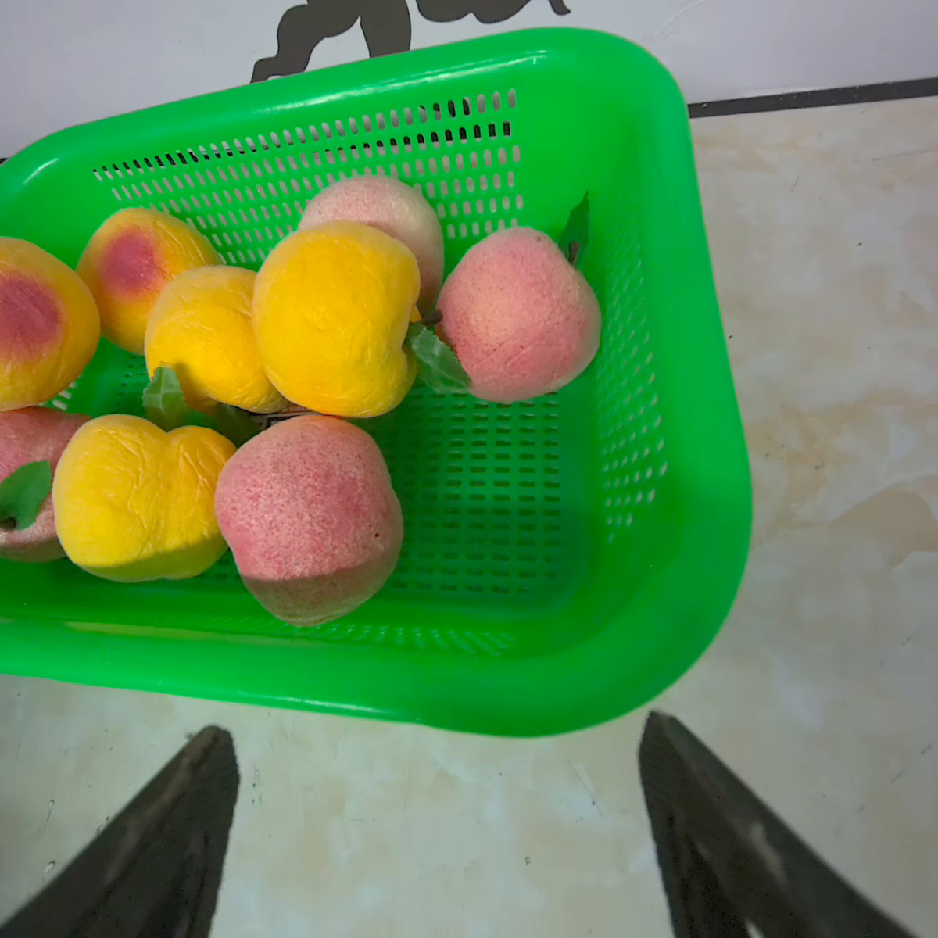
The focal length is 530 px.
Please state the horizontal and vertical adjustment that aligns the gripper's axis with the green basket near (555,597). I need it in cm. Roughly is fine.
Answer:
It's 5 centimetres right and 7 centimetres down in the gripper's frame.
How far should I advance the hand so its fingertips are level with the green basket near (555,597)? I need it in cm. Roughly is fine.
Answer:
It's 12 centimetres.
